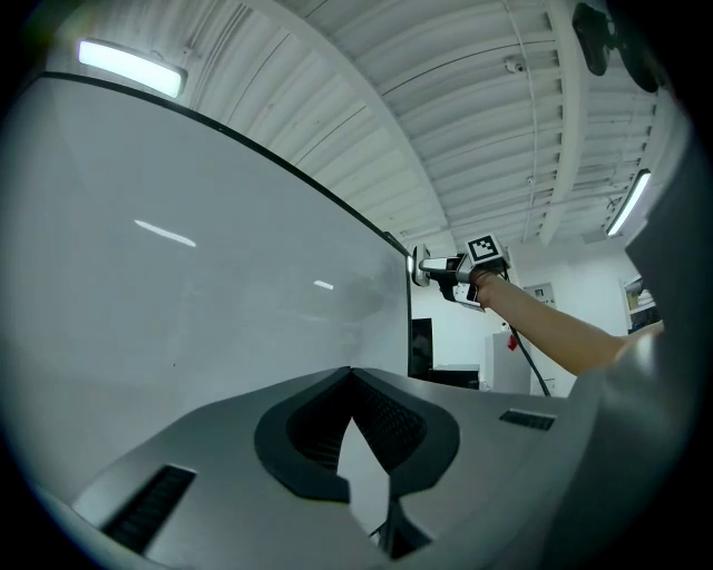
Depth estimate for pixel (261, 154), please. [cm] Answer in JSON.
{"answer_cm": 24.5}
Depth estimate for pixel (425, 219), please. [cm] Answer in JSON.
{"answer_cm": 207.3}
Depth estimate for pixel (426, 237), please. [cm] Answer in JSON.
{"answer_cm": 242.8}
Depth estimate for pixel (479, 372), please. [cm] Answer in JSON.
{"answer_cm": 101.8}
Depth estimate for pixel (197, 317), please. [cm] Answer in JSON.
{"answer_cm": 15.0}
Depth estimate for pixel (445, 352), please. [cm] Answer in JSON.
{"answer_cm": 253.4}
